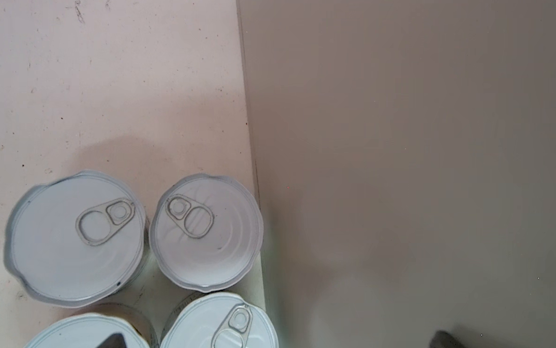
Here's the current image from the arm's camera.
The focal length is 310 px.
<question>Depth to the point at (195, 139), please. Tell me briefly.</question>
<answer>The camera is separated from the point at (195, 139) by 286mm.</answer>
<question>So how far is the point at (27, 297) from the point at (419, 270)? Use a full sentence.</question>
<answer>Going straight from the point at (27, 297) to the point at (419, 270) covers 255mm.</answer>
<question>Which has the larger distance to the camera, the point at (419, 270) or the point at (27, 297)? Use a full sentence.</question>
<answer>Of the pair the point at (419, 270) and the point at (27, 297), the one farther out is the point at (27, 297).</answer>
<question>How much distance separates the camera from the point at (135, 319)? Use a full sentence.</question>
<answer>Relative to the camera, the point at (135, 319) sits at a depth of 204mm.</answer>
<question>Determine whether the point at (124, 152) is positioned at a distance of less than 130mm from the camera. True or false?</question>
<answer>false</answer>
<question>Which one is deeper in the image, the point at (449, 261) or the point at (201, 64)? Use a full sentence.</question>
<answer>From the camera's viewpoint, the farther of the point at (201, 64) and the point at (449, 261) is the point at (201, 64).</answer>
